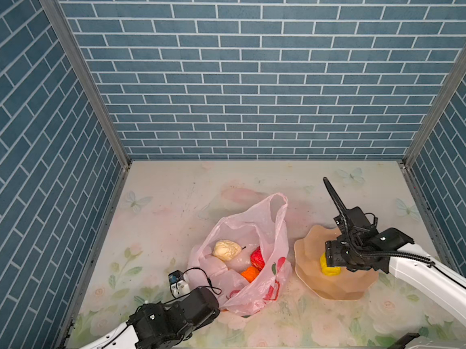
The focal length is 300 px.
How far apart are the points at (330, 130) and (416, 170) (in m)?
0.413
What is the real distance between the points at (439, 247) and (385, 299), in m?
0.324
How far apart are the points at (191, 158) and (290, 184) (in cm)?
43.3
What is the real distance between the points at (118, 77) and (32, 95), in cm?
28.6
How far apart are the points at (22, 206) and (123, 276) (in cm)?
34.2
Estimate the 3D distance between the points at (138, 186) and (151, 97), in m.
0.342
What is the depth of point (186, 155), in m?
1.257
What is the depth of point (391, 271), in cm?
57.3
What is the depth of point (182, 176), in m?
1.193
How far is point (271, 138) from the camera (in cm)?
119.2
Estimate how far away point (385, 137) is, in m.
1.184
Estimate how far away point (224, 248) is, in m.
0.911
